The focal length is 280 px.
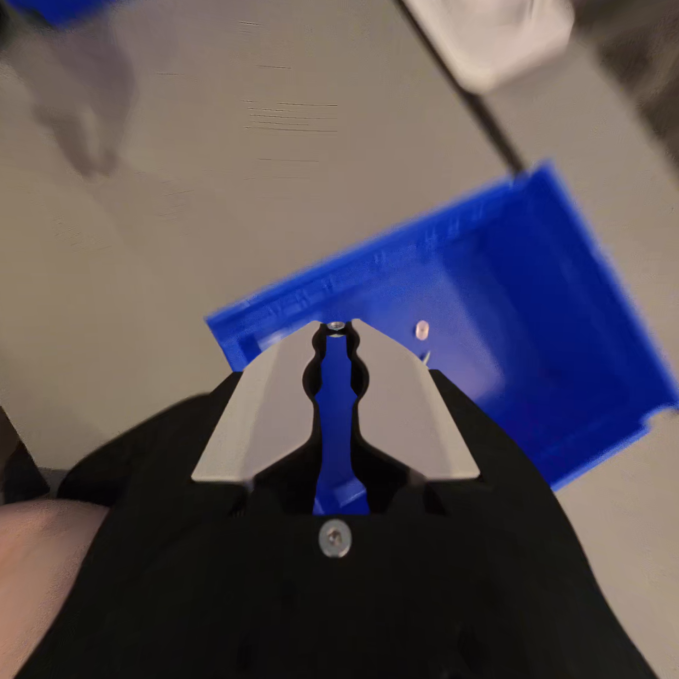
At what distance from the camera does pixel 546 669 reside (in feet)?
0.123

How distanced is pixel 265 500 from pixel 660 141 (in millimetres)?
1952

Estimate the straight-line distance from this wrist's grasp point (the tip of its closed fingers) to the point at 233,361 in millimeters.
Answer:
131

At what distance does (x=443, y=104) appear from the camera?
33.1 cm

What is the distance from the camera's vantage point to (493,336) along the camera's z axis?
12.09 inches

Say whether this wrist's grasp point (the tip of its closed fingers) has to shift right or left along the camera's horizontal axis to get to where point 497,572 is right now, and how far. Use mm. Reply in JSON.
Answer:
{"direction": "right", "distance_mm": 27}

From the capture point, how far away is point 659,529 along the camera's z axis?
30.4cm

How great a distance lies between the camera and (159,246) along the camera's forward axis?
0.294m

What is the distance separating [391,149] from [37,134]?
37.2cm

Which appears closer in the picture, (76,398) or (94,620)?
(94,620)

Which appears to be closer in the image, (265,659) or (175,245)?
(265,659)

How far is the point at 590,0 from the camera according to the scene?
0.392m

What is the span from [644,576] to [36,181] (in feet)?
2.469

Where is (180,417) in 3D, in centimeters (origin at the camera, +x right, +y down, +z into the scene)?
(-14.6, 7.2, 26.2)

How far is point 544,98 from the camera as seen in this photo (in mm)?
341

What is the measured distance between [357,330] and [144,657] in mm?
98

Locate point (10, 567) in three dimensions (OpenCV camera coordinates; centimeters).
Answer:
(-24.4, 17.0, 21.2)

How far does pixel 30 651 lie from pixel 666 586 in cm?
56.9

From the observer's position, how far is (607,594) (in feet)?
0.970

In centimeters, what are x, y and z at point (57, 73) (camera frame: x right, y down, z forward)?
(-29.8, -28.1, 30.1)

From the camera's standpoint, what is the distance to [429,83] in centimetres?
33.2

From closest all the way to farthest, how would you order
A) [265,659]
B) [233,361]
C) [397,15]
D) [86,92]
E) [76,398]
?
[265,659]
[233,361]
[76,398]
[86,92]
[397,15]

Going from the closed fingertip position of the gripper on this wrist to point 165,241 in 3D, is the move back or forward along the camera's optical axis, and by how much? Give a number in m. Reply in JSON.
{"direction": "forward", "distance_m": 0.150}

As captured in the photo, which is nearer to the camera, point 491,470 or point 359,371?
point 491,470

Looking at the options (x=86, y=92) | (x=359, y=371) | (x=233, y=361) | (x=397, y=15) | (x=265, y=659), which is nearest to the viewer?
(x=265, y=659)

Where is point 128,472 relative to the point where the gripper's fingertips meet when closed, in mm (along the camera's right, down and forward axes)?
(-188, 125, 110)

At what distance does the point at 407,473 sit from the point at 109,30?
0.514 metres
